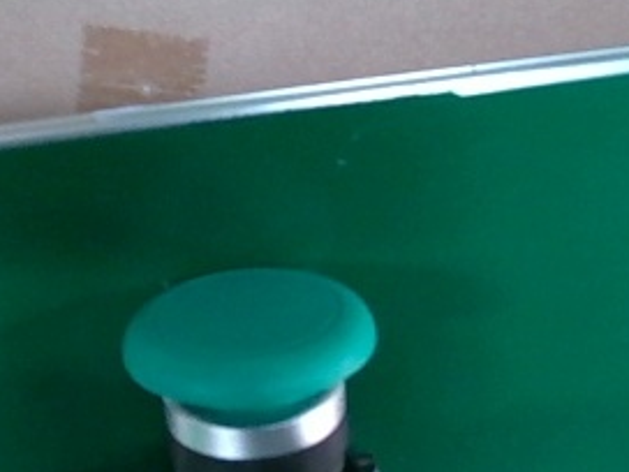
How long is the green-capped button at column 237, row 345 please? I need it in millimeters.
40mm.
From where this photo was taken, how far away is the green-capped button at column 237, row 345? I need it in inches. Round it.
6in.
